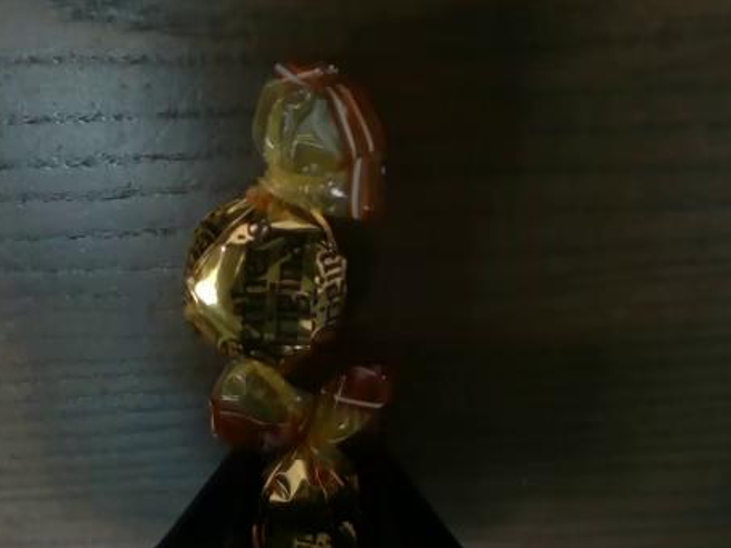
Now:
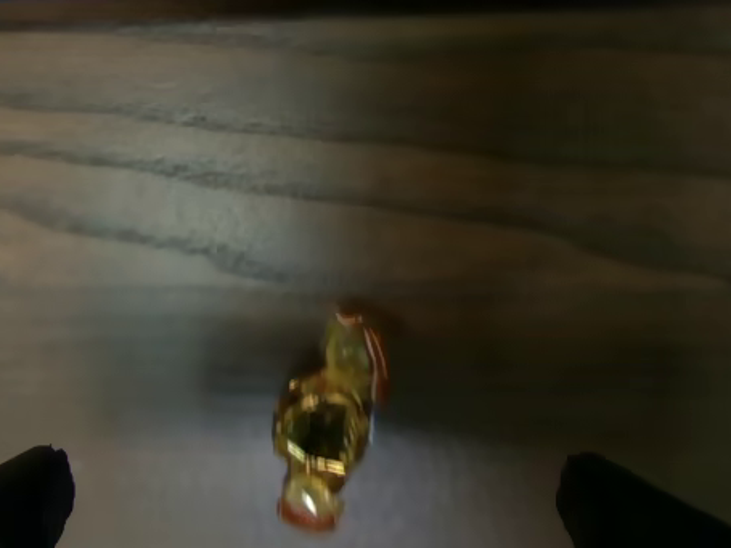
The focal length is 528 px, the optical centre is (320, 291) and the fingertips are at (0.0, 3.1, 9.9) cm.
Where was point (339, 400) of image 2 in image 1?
[293, 225]
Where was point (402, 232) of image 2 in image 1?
out of view
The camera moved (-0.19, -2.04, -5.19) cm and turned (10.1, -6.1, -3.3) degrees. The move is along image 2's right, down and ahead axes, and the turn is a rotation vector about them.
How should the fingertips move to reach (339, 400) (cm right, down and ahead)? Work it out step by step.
In image 1: (293, 225)
Lens distortion: small
Corrected for the turn = (293, 225) rotated by (-10.1, 6.1, 3.3) degrees = (351, 319)
Parallax in y = 319 − 400 = -81 px
Pixels from centre = 319 − 291 = 28 px
Depth = (focal length × move down − pixels from centre × move ahead) / parallax = (528 × (-2.04) − 28 × (-5.19)) / (-81) = (-1077.12 − (-145.32)) / (-81) = -931.8 / (-81) = 11.5 cm
Right of the camera = (x − centre x) × depth / focal length = (339 − 320) × 11.5 / 528 = 0.4 cm
Down from the camera = (y − centre y) × depth / focal length = (400 − 291) × 11.5 / 528 = 2.4 cm
From the fingertips = (right, down, depth) − fingertips = (0.4, 2.4, 11.5) − (0.0, 3.1, 9.9) = (0.4, -0.7, 1.6) cm
Would the fingertips close on that exact spot? no
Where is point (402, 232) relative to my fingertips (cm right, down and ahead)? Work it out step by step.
In image 1: out of view, so can't triangulate
Depth by eye ≈ 12.0 cm
Right of the camera = (x − centre x) × depth / focal length = (402 − 320) × 12.0 / 528 = 1.9 cm
Down from the camera = (y − centre y) × depth / focal length = (232 − 291) × 12.0 / 528 = -1.3 cm
From the fingertips = (right, down, depth) − fingertips = (1.9, -1.3, 12.0) − (0.0, 3.1, 9.9) = (1.9, -4.4, 2.1) cm
Would the fingertips close on that exact spot? no
